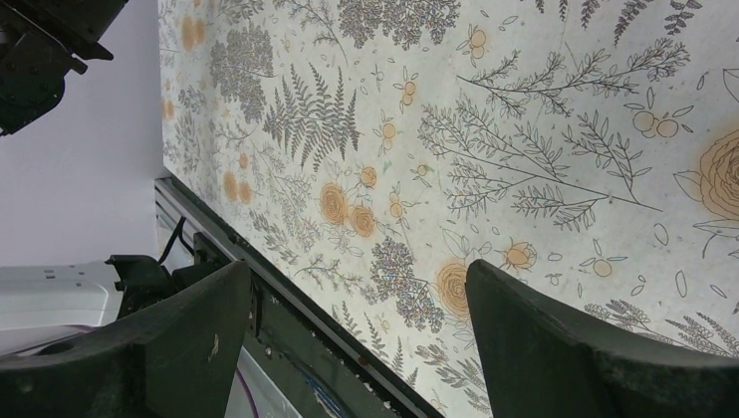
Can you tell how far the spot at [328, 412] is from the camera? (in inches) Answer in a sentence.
Along the camera's viewing axis, the spot at [328, 412] is 17.8 in out.
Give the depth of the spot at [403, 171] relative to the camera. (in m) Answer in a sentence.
In this image, the depth of the spot at [403, 171] is roughly 0.323 m.
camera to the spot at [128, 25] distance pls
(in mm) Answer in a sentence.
The spot at [128, 25] lies at roughly 661 mm from the camera.
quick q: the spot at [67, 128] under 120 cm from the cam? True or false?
true
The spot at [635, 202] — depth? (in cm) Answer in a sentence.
The range from the camera to the spot at [635, 202] is 21.2 cm.
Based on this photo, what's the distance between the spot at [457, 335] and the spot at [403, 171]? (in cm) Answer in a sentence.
A string stretched from the spot at [457, 335] to the spot at [403, 171] would measure 12.5 cm.
